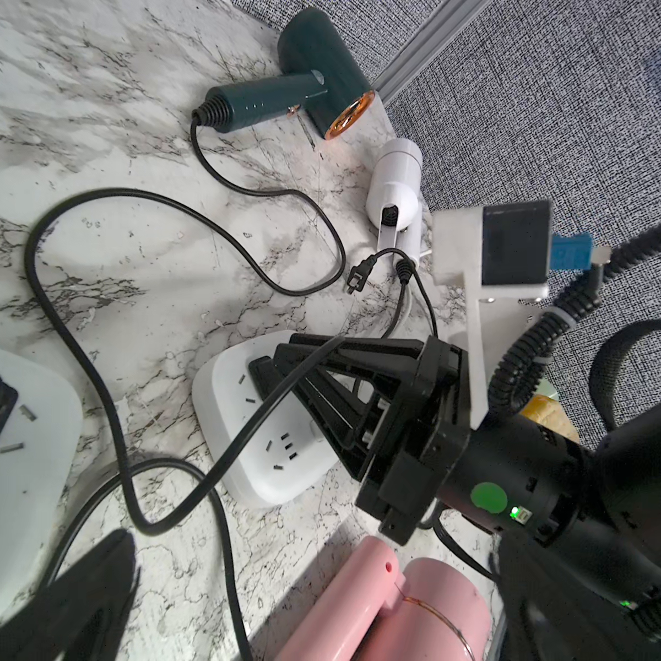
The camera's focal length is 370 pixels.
The gap from the gripper tips to the copper-ringed teal blow dryer is around seventeen inches.
